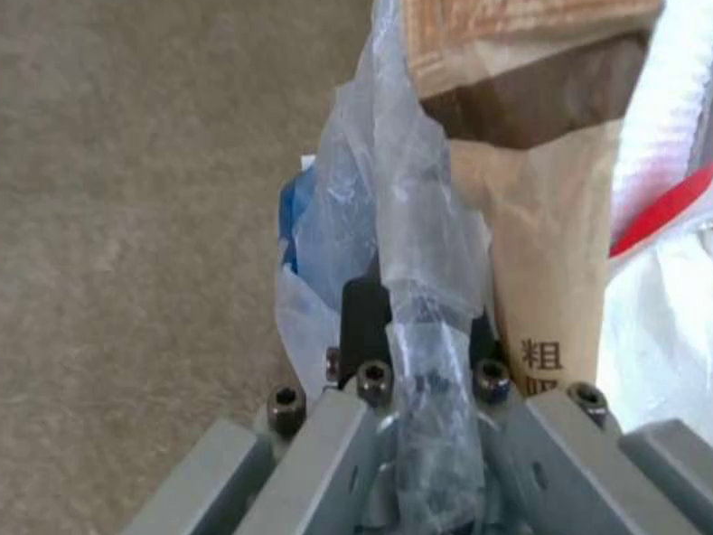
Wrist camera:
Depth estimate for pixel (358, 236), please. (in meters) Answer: Roughly 0.149 meters from the viewpoint.
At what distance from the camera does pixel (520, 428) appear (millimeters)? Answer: Approximately 92 millimeters.
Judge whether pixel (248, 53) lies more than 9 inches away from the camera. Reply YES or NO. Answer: YES
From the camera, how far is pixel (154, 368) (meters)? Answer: Roughly 0.354 meters.
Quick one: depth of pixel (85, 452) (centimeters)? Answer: Around 32.6 centimeters.
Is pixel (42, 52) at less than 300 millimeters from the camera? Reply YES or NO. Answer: NO
